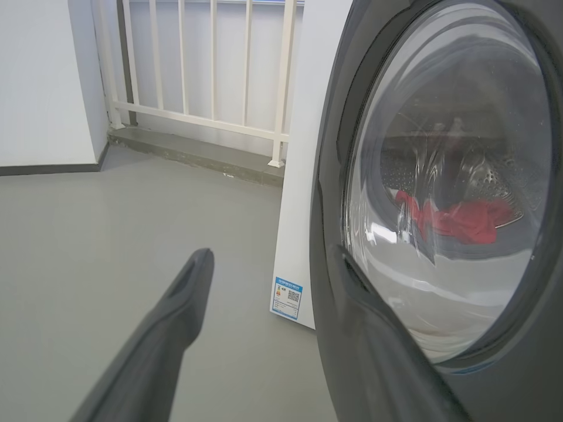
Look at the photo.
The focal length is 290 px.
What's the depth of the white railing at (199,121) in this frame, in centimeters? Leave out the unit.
131.6
